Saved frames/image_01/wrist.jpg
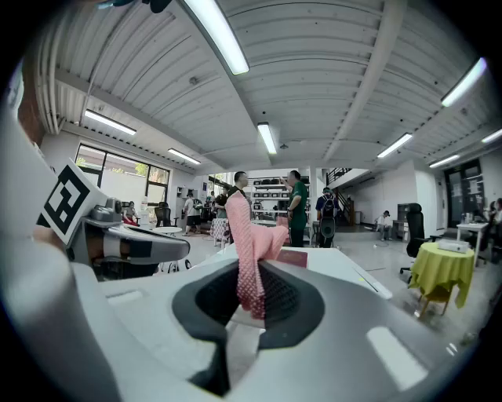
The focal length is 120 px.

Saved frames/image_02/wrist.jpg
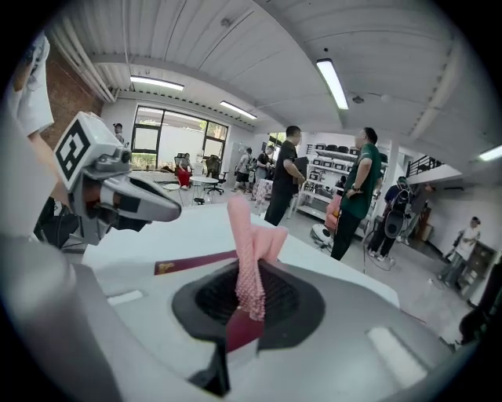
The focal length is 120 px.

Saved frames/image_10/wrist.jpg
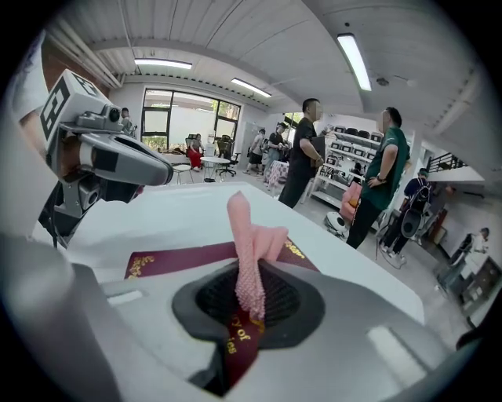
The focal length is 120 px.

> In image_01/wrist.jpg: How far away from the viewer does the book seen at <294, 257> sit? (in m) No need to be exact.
roughly 0.6 m
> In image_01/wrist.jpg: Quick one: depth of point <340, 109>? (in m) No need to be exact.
roughly 1.6 m
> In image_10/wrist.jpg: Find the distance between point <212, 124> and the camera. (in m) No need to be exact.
roughly 3.9 m
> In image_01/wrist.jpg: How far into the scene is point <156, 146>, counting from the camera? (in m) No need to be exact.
roughly 3.0 m
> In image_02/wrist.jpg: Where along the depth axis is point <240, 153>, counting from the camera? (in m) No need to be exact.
roughly 4.9 m
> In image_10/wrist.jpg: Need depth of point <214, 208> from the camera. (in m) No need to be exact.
roughly 0.3 m
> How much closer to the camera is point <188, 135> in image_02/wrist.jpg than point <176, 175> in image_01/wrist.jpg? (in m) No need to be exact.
0.7 m
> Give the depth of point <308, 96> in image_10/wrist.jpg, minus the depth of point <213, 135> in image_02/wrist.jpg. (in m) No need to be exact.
-1.7 m
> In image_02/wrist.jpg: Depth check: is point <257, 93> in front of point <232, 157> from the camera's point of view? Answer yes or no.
yes
